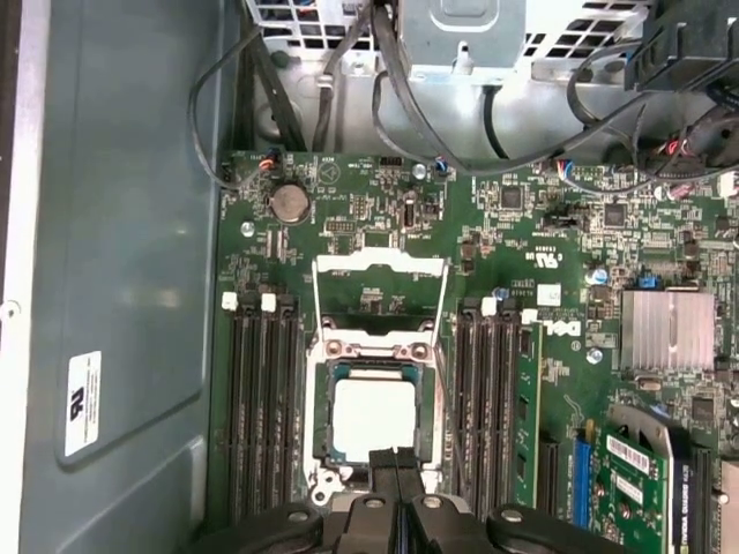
Input: How far does the camera sit from the green motherboard @ x=380, y=219? Answer in meters. Reply in plain English.
Output: 0.255 m.
Input: depth of the cpu @ x=371, y=418
Answer in meters. Reply in plain English.
Output: Around 0.243 m.
Input: How much distance separates the camera from the case wall @ x=126, y=231? Answer in meters. Reply in plain English.
Output: Depth: 0.166 m.
Input: the camera and the spot at x=140, y=362 less than 0.4 m apart?
Output: yes
